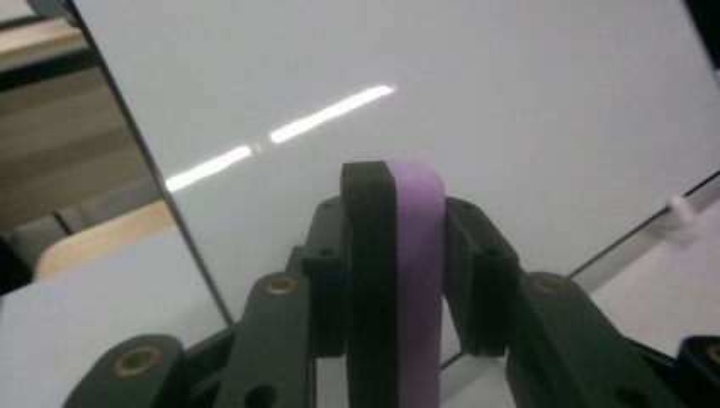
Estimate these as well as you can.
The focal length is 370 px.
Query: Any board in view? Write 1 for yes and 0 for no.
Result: 1
